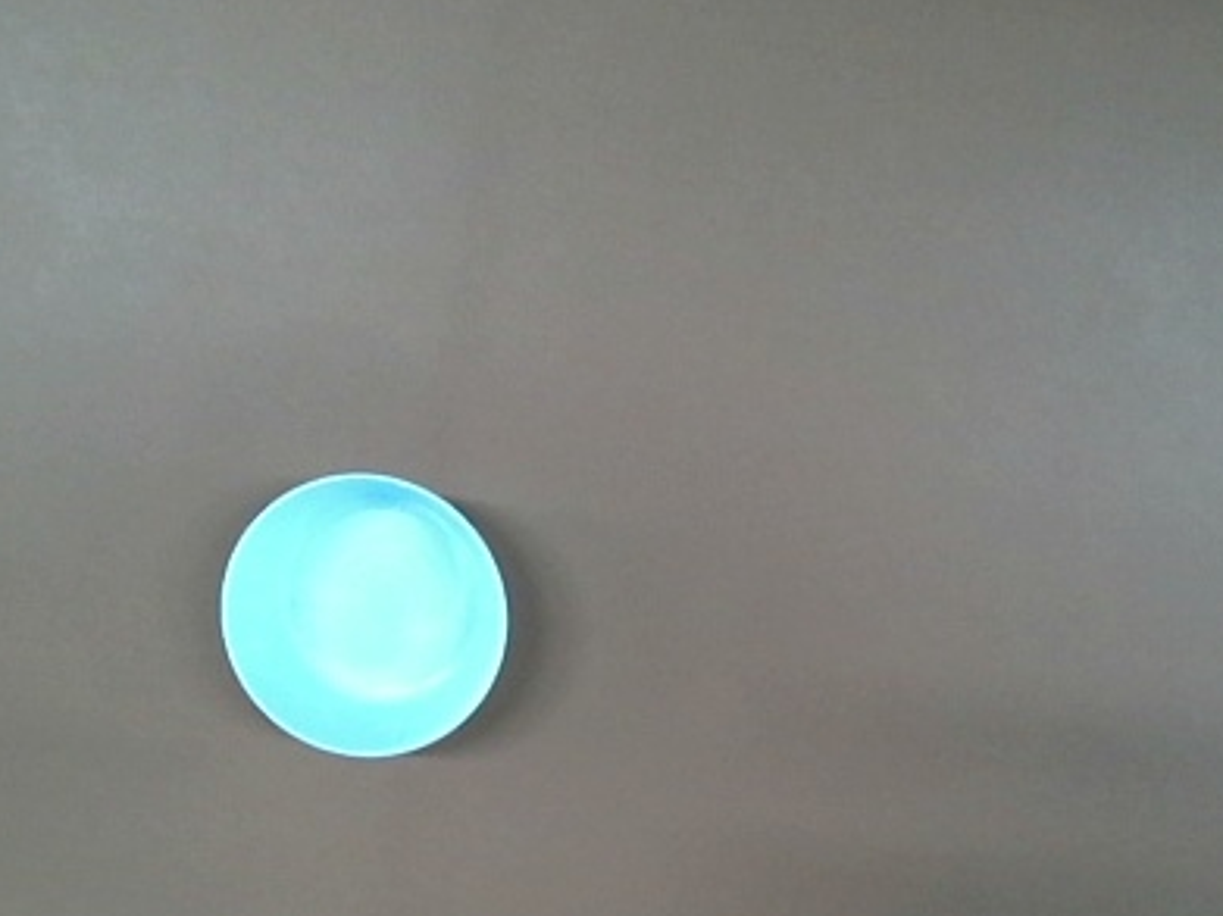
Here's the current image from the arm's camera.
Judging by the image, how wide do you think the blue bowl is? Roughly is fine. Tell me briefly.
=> A grasp on the blue bowl requires a jaw opening of about 12 cm.
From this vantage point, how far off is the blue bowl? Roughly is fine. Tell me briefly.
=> The z-distance from the camera to the blue bowl is 54 cm.
